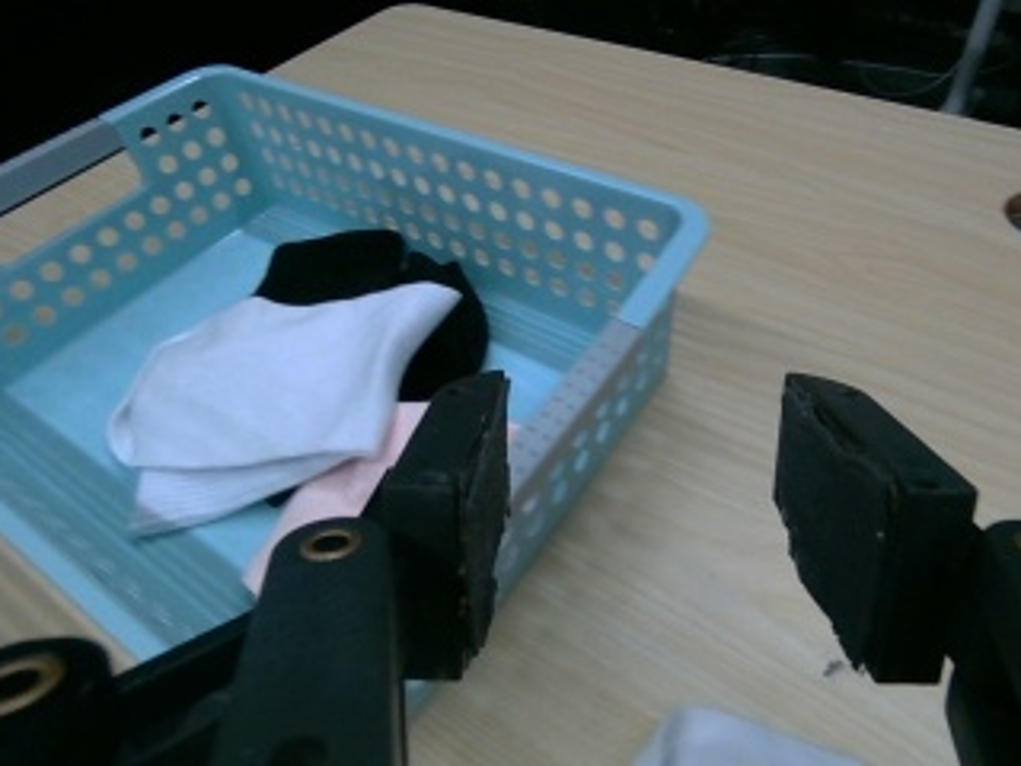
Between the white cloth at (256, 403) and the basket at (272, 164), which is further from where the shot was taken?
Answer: basket
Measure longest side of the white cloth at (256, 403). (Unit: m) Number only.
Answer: 0.144
